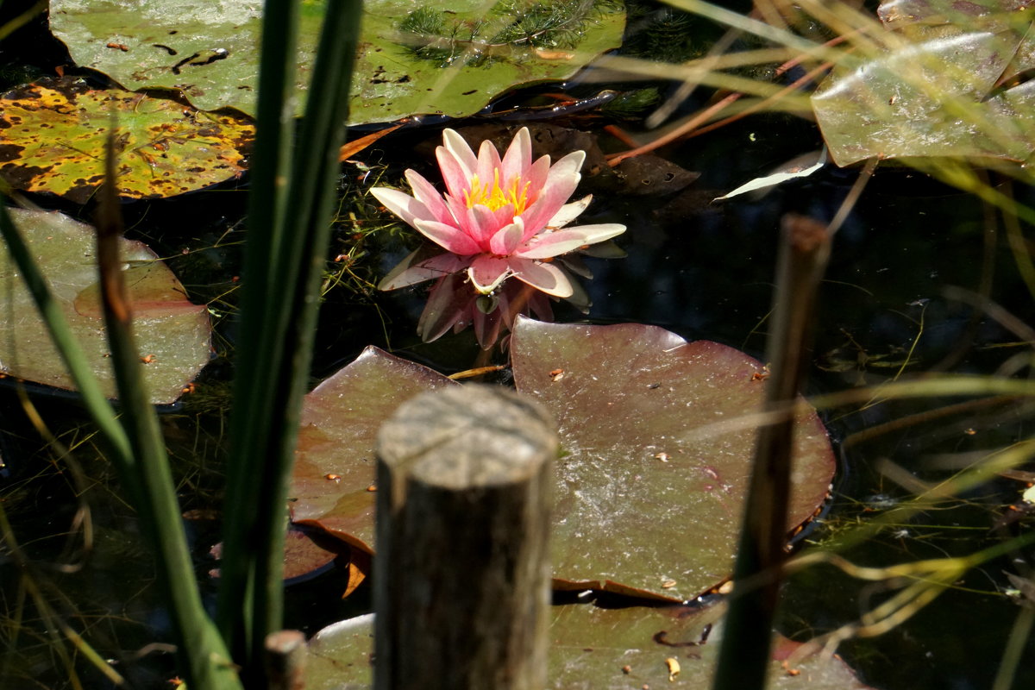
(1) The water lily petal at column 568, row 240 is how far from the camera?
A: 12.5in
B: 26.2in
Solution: B
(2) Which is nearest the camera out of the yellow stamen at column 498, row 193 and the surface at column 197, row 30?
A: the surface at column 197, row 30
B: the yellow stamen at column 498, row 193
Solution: B
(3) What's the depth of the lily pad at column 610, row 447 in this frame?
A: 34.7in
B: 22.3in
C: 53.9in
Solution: B
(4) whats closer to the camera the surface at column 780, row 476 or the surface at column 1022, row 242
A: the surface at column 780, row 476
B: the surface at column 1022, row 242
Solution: A
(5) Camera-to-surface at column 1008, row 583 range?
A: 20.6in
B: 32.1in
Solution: A
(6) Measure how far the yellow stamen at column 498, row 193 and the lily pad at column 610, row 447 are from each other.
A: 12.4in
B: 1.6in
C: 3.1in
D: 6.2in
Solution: D
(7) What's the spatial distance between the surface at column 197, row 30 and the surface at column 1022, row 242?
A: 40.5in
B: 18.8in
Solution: B
